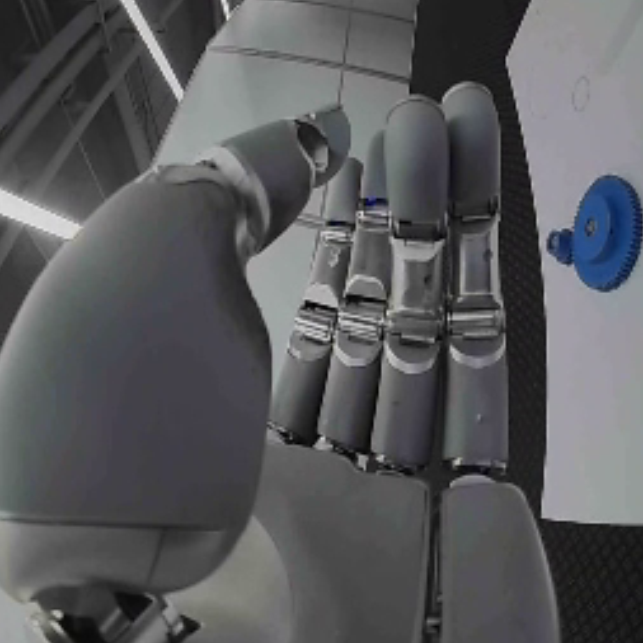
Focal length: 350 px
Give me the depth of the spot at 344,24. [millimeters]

1835 mm

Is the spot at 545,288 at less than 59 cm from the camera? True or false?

True

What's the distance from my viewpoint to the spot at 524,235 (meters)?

0.307 m

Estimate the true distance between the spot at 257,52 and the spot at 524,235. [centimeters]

193.0 cm

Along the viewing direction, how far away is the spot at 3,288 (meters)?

1.651 m

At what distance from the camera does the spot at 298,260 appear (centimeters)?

119.3 cm

